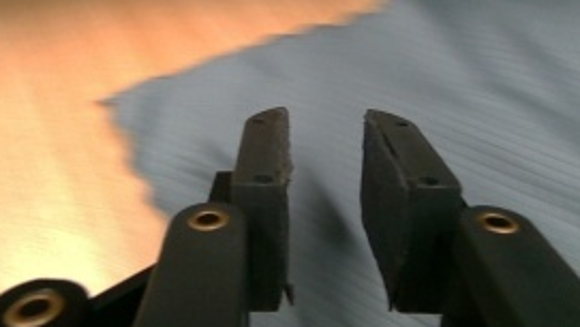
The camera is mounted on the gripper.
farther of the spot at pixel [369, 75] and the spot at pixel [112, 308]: the spot at pixel [369, 75]
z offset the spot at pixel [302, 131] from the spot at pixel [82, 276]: 0.021 meters
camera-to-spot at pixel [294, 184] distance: 0.129 meters
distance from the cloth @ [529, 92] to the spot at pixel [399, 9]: 0.052 meters
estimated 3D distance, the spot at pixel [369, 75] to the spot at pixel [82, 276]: 0.100 meters
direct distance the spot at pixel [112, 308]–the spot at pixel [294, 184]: 0.071 meters
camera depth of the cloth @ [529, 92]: 0.146 meters
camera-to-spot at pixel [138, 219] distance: 0.124 meters
